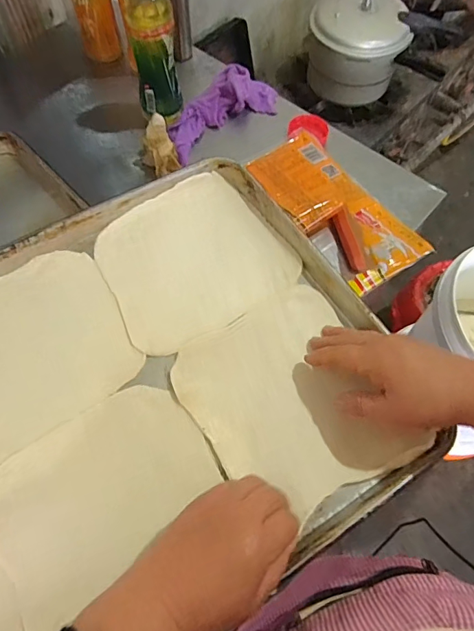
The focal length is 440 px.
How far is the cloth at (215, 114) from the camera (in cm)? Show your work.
Opposite edges: (171, 141), (269, 85)
Real size ≈ 18.9 cm
Apparent size = sqrt((269 - 171)^2 + (141 - 85)^2) = 113 px
Distance = focal length * real size / apparent size = 440 * 18.9 / 113 = 73.6 cm
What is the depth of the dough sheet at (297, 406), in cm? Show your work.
Opposite edges: (259, 306), (372, 478)
Real size ≈ 19.4 cm
Apparent size = sqrt((372 - 259)^2 + (478 - 306)^2) = 206 px
Distance = focal length * real size / apparent size = 440 * 19.4 / 206 = 41.4 cm
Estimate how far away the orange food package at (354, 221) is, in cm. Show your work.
Opposite edges: (282, 144), (399, 273)
Real size ≈ 25.0 cm
Apparent size = sqrt((399 - 282)^2 + (273 - 144)^2) = 174 px
Distance = focal length * real size / apparent size = 440 * 25.0 / 174 = 63.2 cm
